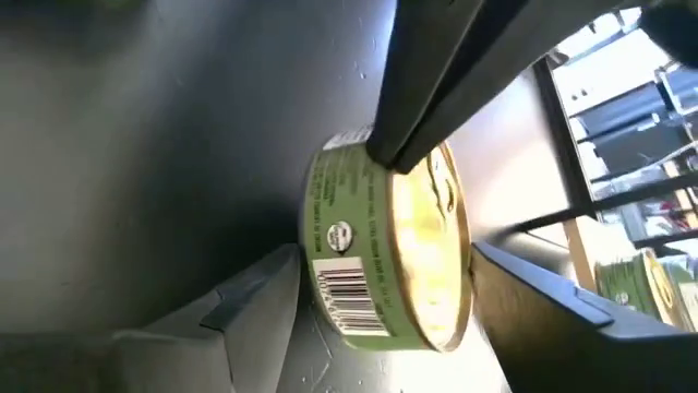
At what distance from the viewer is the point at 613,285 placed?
26.9cm

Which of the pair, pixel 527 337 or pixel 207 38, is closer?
pixel 527 337

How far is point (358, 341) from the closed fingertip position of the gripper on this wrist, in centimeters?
2.8

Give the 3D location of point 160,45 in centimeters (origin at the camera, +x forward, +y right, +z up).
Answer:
(14.3, -7.9, 6.2)

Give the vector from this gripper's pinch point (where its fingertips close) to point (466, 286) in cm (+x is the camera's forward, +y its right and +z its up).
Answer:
(2.3, 3.1, -1.4)

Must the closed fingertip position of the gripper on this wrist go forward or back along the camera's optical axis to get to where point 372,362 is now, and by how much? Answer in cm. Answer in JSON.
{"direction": "forward", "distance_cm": 5.4}

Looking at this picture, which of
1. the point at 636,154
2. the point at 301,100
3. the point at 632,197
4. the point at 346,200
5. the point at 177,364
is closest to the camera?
the point at 177,364

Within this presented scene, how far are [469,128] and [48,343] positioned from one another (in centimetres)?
32.8

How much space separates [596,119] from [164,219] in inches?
148.79

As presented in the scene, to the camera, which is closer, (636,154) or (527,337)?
(527,337)

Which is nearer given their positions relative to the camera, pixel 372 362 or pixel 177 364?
pixel 177 364

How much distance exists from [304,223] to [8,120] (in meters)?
0.09

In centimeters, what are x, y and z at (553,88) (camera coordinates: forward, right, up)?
(54.8, 31.1, 16.9)

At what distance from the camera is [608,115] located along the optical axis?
3040 millimetres

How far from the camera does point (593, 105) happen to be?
10.244ft

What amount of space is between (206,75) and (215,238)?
73 mm

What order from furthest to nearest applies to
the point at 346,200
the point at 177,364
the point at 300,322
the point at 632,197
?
the point at 632,197, the point at 300,322, the point at 346,200, the point at 177,364

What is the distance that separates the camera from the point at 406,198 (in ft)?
0.34

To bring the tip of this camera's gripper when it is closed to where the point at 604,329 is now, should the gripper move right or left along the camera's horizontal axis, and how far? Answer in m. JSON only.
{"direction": "right", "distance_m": 0.031}

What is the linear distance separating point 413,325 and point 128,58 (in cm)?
13.9

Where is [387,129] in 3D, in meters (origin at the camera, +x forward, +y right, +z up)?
(0.092, 0.009, 0.018)

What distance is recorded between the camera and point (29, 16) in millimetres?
116

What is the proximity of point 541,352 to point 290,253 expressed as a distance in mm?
62

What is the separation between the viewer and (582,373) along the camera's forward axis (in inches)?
2.39

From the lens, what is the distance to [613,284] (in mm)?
269

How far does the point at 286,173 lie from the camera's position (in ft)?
0.54

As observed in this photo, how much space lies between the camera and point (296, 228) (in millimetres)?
159
